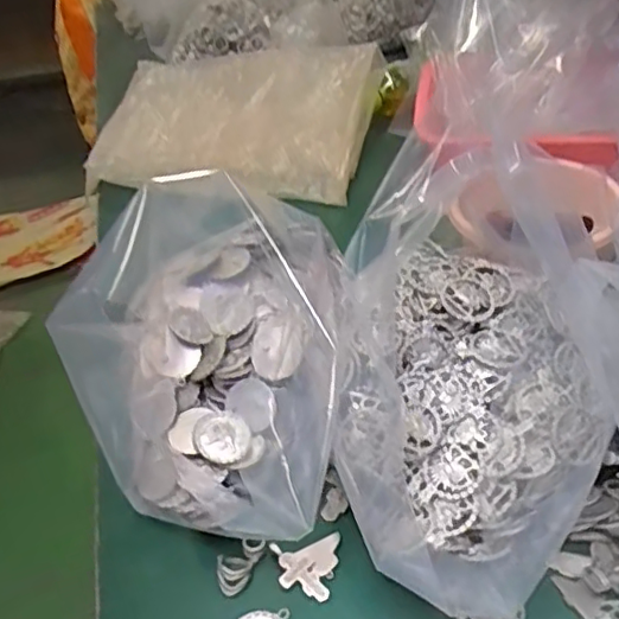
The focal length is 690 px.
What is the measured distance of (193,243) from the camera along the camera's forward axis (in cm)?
55.7

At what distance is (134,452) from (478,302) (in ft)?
0.805

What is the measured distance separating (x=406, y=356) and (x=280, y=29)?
679 millimetres

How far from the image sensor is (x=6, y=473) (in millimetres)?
1288

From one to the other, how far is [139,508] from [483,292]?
0.889 ft

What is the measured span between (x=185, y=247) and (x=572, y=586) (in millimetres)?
371

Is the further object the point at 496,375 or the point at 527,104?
the point at 527,104

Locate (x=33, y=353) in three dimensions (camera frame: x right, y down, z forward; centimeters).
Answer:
(-62.8, 10.2, 154.9)

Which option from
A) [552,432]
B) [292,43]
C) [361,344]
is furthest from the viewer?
[292,43]

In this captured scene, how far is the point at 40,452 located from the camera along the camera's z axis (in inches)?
50.16

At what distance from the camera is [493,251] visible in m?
0.570

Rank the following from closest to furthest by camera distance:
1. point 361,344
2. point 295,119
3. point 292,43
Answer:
point 361,344
point 295,119
point 292,43

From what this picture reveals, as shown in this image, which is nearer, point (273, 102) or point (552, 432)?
point (552, 432)

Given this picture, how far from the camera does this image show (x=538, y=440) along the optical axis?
39.6 cm

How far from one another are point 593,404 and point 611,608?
0.120 m

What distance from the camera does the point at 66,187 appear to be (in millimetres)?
2408

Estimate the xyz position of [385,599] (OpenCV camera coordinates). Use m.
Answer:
(0.047, 0.180, 0.421)

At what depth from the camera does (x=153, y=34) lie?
1.126m

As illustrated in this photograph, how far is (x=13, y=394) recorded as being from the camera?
57.97 inches

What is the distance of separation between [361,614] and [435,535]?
0.089 m

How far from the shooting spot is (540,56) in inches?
27.69

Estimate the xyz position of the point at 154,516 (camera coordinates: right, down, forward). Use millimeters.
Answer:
(-105, 140, 458)

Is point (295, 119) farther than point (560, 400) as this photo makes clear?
Yes
